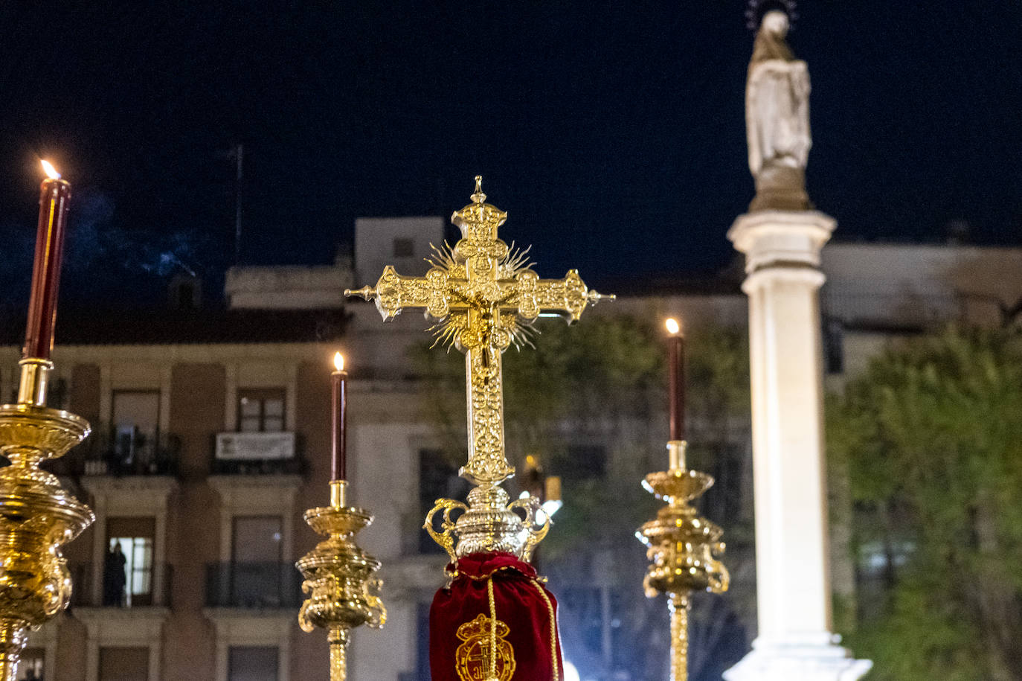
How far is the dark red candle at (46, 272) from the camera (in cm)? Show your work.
Edge pixels: (56, 171), (37, 358)
Real size ≈ 33.9 cm
Apparent size = √((56 - 37)² + (358 - 171)²) = 188 px
Focal length ≈ 2930 px
Distance = focal length · real size / apparent size = 2930 · 33.9 / 188 = 528.3 cm
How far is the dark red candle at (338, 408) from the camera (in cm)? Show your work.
Edge pixels: (340, 353), (338, 480)
Real size ≈ 30.2 cm
Apparent size = √((340 - 338)² + (480 - 353)²) = 127 px
Distance = focal length · real size / apparent size = 2930 · 30.2 / 127 = 696.7 cm
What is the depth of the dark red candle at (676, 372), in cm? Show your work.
Edge pixels: (673, 319), (678, 441)
Real size ≈ 30.3 cm
Apparent size = √((678 - 673)² + (441 - 319)²) = 122 px
Distance = focal length · real size / apparent size = 2930 · 30.3 / 122 = 727.7 cm
